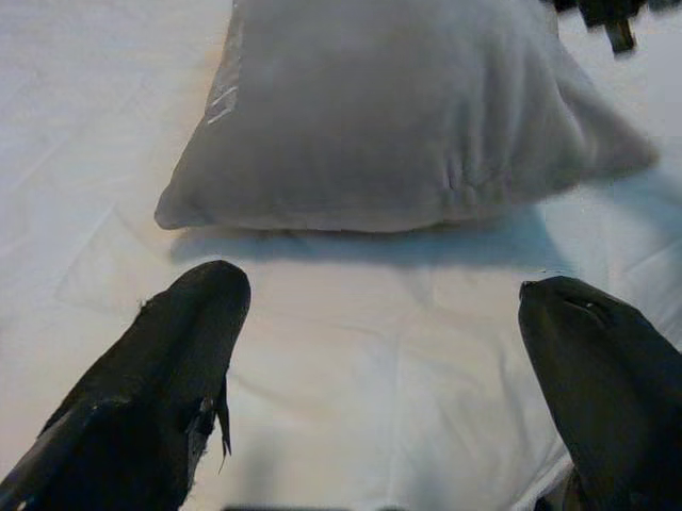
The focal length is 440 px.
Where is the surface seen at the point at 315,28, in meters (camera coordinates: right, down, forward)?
(-0.012, -0.113, 0.211)

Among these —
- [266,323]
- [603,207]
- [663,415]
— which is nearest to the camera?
[663,415]

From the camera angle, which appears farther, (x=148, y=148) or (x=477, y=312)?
(x=148, y=148)

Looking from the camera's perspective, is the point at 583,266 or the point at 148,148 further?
the point at 148,148

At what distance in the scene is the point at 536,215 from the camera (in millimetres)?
284

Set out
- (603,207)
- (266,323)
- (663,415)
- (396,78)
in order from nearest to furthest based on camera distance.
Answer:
(663,415) → (396,78) → (266,323) → (603,207)

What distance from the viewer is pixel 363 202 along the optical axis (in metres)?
0.235

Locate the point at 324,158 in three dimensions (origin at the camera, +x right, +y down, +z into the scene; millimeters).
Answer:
(-8, -50, 215)

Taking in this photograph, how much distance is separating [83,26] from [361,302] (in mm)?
481

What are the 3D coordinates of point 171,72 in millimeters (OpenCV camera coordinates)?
(-162, -178, 414)

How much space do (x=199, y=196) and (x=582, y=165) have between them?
0.661 feet

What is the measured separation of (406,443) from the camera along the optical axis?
0.675 ft

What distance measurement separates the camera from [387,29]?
203 mm

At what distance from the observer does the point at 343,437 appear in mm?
206

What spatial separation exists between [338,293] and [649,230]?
221 millimetres

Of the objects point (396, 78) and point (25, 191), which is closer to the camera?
point (396, 78)

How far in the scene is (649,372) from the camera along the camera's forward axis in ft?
0.213

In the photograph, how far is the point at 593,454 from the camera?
0.239 ft

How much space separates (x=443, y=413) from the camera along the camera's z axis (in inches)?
8.43

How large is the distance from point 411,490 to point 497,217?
170mm

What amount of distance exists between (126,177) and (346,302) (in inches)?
7.77

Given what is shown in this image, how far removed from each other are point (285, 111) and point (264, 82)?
18mm

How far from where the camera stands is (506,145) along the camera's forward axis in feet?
0.690
